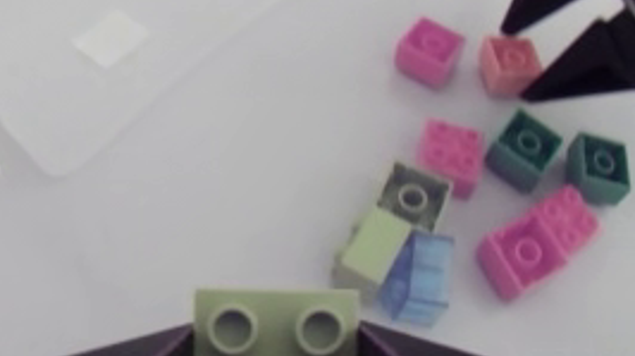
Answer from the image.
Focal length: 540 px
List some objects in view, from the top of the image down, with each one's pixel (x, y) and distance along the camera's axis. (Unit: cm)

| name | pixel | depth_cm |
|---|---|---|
| pink toy block | [428, 53] | 29.6 |
| pink toy block | [507, 65] | 29.0 |
| pink toy block | [454, 154] | 26.0 |
| pink toy block | [564, 213] | 24.1 |
| pink toy block | [523, 252] | 23.6 |
| light blue toy block | [416, 290] | 21.3 |

